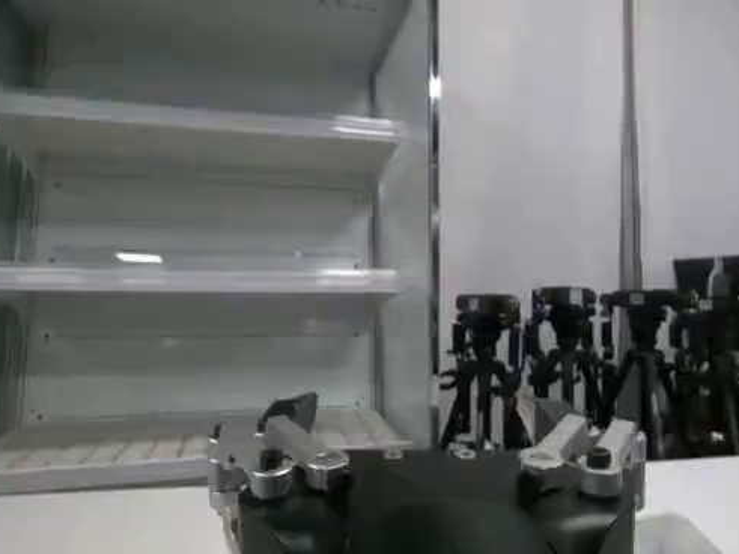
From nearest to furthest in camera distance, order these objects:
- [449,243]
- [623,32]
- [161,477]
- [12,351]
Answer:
[161,477] < [12,351] < [449,243] < [623,32]

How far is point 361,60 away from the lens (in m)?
1.528

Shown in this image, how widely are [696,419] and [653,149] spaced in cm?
119.4

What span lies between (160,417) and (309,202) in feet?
2.330

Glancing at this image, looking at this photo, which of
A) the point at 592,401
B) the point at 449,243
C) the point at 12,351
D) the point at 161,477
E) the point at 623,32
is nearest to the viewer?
the point at 161,477

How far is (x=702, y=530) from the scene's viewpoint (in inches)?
20.04

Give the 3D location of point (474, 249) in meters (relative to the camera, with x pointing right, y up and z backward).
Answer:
(0.385, 0.100, -1.797)

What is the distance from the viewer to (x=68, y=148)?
1256 millimetres

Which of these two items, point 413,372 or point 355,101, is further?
point 355,101

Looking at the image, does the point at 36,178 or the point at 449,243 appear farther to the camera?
the point at 449,243

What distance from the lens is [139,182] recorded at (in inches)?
54.47

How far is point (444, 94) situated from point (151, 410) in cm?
142.4

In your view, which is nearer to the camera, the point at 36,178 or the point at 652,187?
the point at 36,178

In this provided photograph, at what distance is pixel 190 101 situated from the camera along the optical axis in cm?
145.9

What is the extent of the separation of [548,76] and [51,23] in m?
1.657

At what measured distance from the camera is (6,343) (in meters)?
1.247

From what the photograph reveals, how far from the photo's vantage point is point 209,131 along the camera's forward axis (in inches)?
44.49

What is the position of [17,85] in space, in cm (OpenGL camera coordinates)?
(-89.1, 48.5, -129.3)

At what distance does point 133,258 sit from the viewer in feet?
4.483

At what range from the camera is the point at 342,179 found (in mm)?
1499

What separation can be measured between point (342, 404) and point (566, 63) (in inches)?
62.45

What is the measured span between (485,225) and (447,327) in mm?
426

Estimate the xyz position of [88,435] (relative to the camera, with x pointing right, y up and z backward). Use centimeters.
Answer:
(-63.5, -36.0, -113.7)
